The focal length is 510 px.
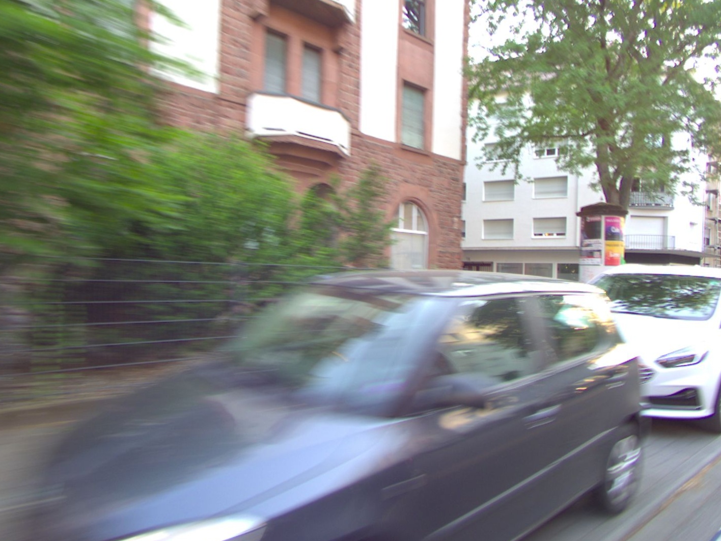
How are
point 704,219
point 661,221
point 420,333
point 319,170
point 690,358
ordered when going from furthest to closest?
1. point 704,219
2. point 661,221
3. point 319,170
4. point 690,358
5. point 420,333

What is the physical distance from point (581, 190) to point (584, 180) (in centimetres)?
65

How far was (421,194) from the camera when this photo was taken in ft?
56.0

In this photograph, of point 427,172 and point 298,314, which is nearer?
point 298,314

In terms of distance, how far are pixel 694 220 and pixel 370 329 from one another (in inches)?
1656

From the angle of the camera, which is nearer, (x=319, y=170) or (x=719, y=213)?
(x=319, y=170)

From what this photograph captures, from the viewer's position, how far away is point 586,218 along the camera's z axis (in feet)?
62.3

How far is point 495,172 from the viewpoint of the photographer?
1487 inches

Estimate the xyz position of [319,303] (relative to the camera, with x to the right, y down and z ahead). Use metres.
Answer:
(-0.23, 0.18, 2.81)

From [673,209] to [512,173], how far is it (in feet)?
34.0

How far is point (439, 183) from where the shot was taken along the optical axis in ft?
58.1

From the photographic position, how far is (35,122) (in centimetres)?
347

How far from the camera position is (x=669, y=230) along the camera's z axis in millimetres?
34781

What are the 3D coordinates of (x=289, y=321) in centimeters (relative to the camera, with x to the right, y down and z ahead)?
(-41, 29, 290)

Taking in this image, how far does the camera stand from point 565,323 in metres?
3.25

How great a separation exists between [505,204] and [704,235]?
49.1 feet

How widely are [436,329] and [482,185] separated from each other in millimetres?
35612

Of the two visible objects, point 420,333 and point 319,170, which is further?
point 319,170

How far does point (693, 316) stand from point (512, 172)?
33.5 metres

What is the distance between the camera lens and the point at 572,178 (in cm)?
3557

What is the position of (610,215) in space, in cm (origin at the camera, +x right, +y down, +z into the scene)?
(877, -186, 1839)

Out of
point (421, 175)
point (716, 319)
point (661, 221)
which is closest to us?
point (716, 319)

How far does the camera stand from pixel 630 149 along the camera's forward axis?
64.8 ft
